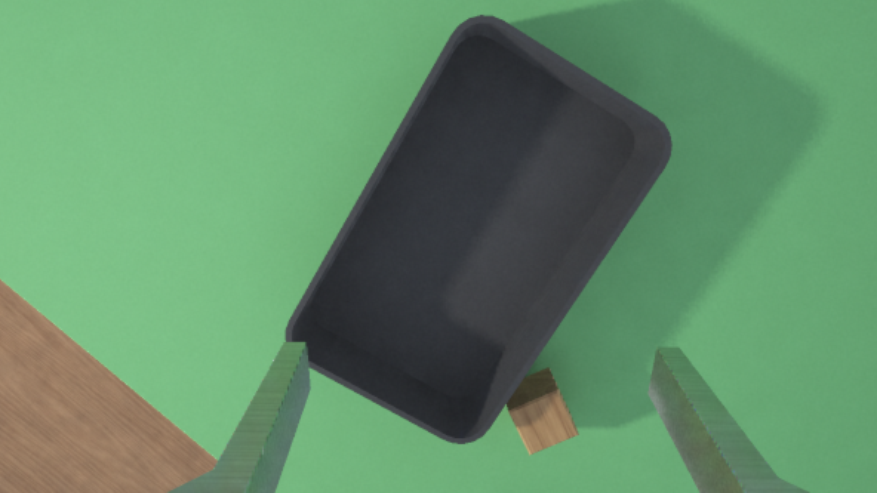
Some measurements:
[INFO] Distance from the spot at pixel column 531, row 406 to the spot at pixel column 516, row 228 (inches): 4.0
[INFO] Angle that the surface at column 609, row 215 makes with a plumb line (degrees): 0
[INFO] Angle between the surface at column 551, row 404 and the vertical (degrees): 89
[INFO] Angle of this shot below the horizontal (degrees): 77
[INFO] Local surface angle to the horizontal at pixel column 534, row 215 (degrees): 0
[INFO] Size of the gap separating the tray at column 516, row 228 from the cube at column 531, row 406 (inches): 0.4
